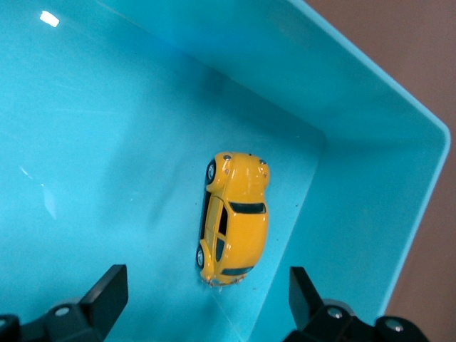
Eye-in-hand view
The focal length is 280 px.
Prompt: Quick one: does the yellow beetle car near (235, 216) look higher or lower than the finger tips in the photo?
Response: Higher.

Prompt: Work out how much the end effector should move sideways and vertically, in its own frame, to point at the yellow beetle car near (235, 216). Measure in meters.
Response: Right: 0.015 m, up: 0.024 m.

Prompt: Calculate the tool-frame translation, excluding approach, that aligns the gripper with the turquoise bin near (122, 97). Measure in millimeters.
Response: Left: 61 mm, up: 107 mm.

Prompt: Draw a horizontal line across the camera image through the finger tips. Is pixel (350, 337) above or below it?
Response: Below.

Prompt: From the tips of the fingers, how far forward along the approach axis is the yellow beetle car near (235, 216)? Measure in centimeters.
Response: Approximately 3.5 cm.

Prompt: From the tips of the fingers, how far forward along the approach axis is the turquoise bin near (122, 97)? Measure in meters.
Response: Approximately 0.035 m.

